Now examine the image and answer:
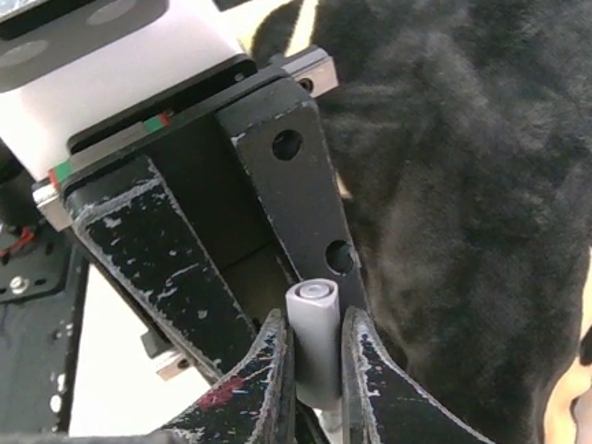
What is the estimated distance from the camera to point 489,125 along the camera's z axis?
0.852ft

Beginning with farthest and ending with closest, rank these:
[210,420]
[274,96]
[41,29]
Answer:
[274,96]
[41,29]
[210,420]

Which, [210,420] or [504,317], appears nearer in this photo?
[210,420]

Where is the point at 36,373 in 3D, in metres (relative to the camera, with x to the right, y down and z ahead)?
(-0.194, 0.114, 0.455)

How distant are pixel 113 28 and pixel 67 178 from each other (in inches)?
1.36

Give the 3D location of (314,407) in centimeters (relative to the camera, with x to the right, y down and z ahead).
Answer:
(0.4, 3.4, 10.9)

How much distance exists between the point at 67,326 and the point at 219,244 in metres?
0.360

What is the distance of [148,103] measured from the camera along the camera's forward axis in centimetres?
14.4

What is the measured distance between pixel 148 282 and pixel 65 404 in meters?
0.346

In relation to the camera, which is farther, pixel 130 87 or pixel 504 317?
pixel 504 317

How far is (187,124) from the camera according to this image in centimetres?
13.7

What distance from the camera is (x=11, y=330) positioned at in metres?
0.485

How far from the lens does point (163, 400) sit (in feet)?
1.364

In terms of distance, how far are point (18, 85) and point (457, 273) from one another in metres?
0.193

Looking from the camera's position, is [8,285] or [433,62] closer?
[433,62]

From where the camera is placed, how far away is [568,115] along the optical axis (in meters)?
0.260

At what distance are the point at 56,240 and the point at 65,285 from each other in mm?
46

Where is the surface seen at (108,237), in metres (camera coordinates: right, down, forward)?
(-0.040, 0.003, 0.130)

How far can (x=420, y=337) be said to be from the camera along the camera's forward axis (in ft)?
0.916

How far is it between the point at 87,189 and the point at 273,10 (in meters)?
0.231

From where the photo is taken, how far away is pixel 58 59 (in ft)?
0.402

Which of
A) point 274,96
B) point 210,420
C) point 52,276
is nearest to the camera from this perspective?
point 210,420

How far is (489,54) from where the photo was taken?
0.894 ft
